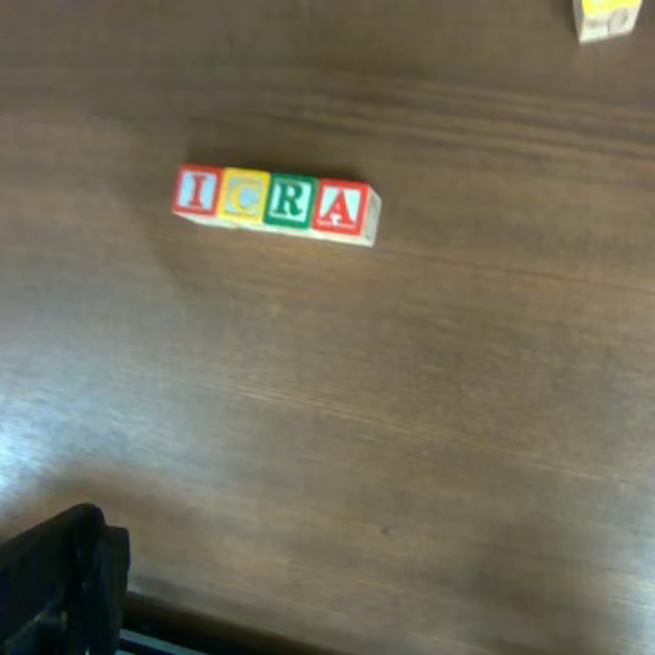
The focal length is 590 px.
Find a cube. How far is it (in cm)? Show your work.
Pixel: (344, 224)
Opposite edges: (317, 207), (378, 216)
Apparent size = sqrt((378 - 317)**2 + (216 - 207)**2) = 62 px
Real size ~ 3.5 cm
Depth = focal length * real size / apparent size = 590 * 3.5 / 62 = 33.3 cm
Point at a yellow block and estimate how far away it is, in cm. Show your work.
Pixel: (244, 182)
Opposite edges: (240, 220), (248, 171)
Apparent size = sqrt((248 - 240)**2 + (220 - 171)**2) = 50 px
Real size ~ 2.9 cm
Depth = focal length * real size / apparent size = 590 * 2.9 / 50 = 34.2 cm
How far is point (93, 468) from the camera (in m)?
0.394
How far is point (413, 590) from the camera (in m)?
0.348
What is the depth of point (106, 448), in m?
0.393
